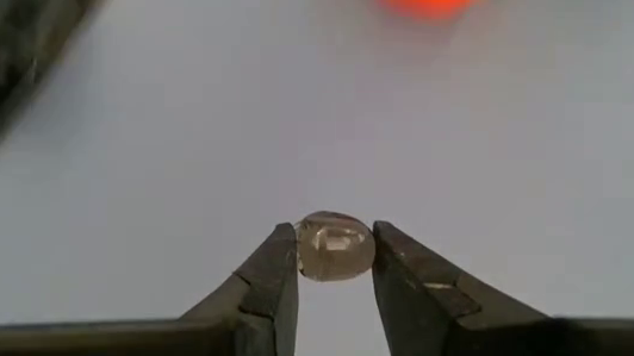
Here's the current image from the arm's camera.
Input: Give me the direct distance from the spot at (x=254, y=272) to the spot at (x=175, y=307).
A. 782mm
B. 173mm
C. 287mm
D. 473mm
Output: B
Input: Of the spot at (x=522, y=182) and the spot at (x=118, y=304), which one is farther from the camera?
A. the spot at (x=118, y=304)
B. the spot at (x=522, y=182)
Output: B
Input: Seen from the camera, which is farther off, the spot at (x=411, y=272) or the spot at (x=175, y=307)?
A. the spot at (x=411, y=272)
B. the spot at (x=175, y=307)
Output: B
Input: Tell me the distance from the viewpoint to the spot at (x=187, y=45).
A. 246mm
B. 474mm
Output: A
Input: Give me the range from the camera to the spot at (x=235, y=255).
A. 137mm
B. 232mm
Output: B
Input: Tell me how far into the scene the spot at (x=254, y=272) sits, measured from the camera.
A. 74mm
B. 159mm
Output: A
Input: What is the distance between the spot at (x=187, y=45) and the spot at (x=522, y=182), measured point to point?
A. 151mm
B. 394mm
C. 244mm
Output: C
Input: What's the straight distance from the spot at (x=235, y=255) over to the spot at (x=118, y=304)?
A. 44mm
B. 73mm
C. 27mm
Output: B
